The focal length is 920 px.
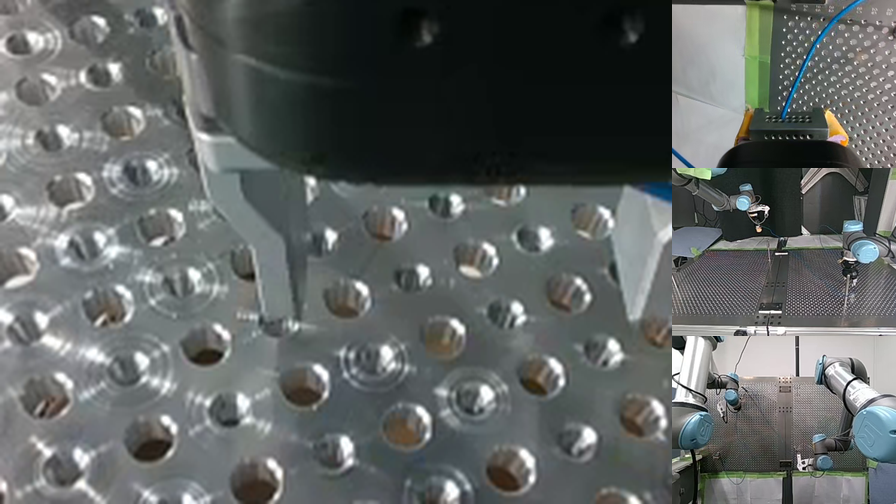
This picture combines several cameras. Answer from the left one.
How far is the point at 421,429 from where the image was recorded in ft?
0.55

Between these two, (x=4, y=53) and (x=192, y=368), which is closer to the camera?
(x=192, y=368)

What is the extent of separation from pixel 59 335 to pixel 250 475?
0.04m

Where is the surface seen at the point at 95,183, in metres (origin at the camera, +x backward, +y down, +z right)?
(-0.192, -0.014, -0.049)

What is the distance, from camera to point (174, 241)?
18.7 centimetres

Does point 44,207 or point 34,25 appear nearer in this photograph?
point 44,207

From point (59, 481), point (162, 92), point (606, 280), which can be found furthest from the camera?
point (162, 92)

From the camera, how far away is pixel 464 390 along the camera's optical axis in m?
0.17

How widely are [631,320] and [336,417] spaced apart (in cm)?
5.8

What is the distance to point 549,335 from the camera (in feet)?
0.59

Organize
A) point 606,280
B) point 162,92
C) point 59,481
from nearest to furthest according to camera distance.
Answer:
point 59,481, point 606,280, point 162,92

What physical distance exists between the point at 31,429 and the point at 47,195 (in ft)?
0.16

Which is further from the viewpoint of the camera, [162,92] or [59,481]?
[162,92]

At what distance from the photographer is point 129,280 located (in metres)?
0.18

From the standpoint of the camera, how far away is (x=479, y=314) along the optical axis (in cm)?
18.0

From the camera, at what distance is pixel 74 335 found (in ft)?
0.57

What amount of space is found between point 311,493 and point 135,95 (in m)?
0.10

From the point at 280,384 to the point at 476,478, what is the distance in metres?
0.04

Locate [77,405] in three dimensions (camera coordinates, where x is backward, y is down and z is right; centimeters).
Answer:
(-16.7, 2.7, -4.5)

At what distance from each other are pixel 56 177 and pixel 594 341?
113 mm

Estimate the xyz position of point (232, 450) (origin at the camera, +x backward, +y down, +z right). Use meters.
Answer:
(-0.164, 0.035, -0.018)

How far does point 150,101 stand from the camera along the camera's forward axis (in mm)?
205

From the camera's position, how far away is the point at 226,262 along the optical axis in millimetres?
184
